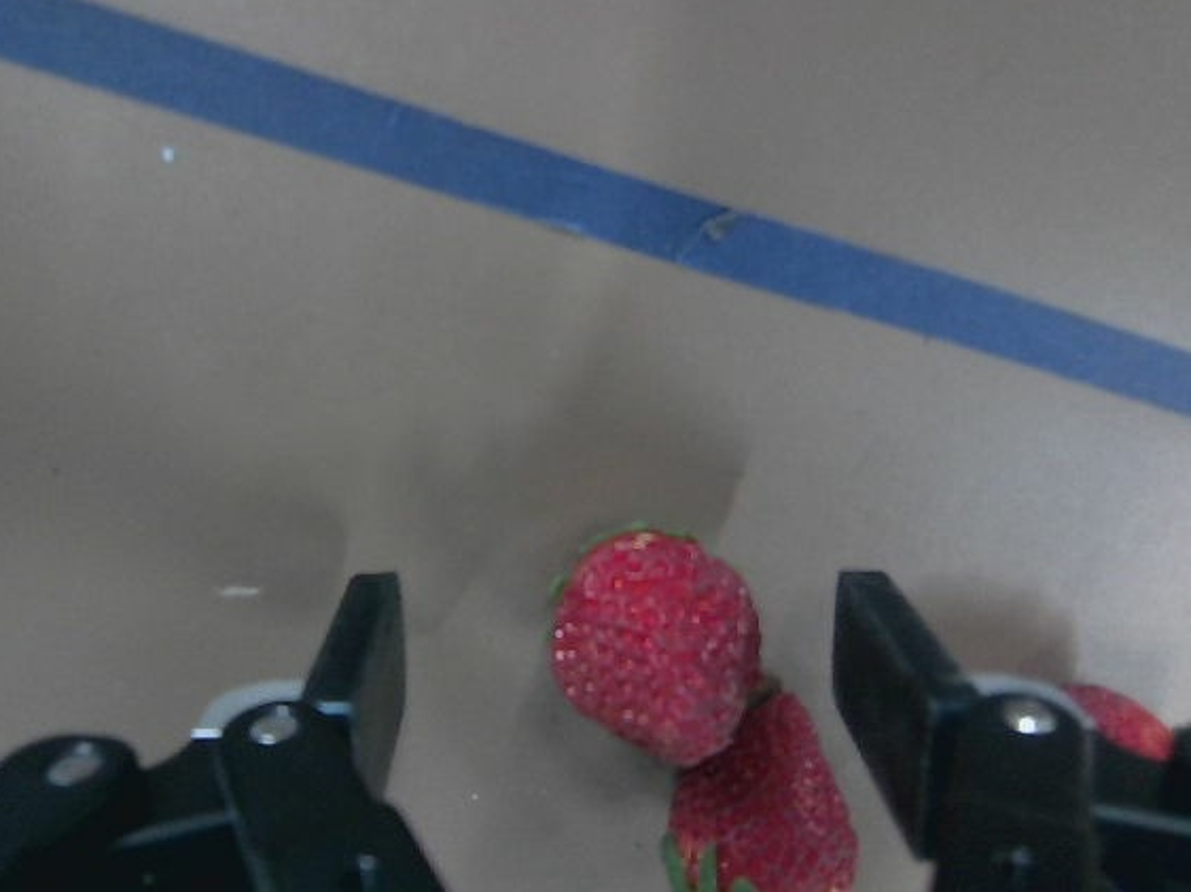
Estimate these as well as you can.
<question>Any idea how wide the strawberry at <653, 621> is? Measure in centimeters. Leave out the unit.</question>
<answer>3.0</answer>
